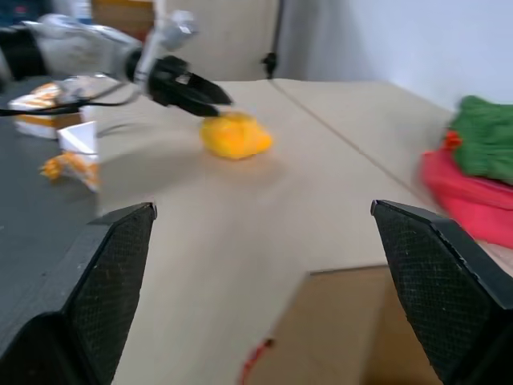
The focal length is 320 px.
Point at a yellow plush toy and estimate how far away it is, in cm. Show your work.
Location: (234, 135)
Endpoints: (204, 143), (263, 128)
Apparent span = √((263 − 204)² + (143 − 128)²) = 61 px
Real span ≈ 8.8 cm
Distance from the camera = focal length × real span / apparent span = 320 × 8.8 / 61 = 46.2 cm
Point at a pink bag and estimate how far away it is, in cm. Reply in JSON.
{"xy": [479, 204], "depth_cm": 37.7}
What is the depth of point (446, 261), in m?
0.066
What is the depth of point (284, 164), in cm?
46.3
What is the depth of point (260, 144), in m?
0.461
